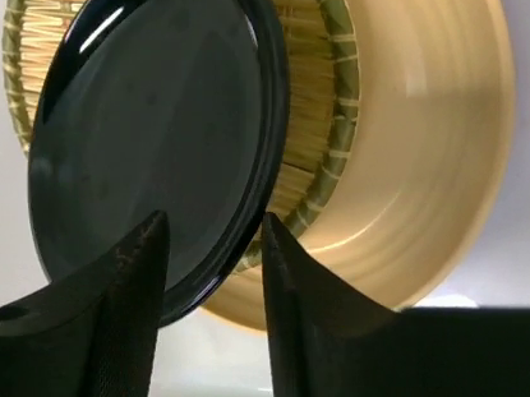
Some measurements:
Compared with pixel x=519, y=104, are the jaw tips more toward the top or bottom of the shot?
bottom

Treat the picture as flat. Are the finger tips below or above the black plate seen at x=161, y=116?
below

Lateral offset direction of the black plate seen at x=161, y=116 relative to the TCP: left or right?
left

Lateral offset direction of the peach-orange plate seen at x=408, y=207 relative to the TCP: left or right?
right

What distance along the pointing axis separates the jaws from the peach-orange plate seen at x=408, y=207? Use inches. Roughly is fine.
1

